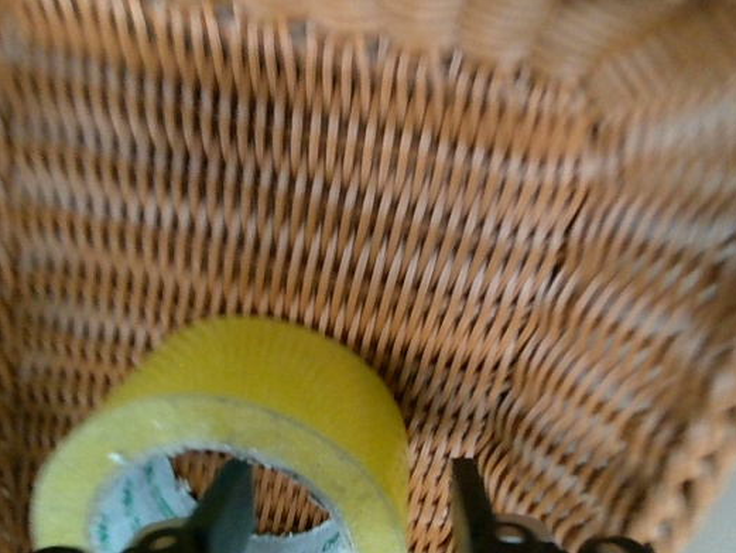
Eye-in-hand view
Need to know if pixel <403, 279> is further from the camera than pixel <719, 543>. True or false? false
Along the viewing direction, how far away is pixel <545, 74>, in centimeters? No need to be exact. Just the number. 14
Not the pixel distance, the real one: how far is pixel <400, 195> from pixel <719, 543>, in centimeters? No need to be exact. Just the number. 19
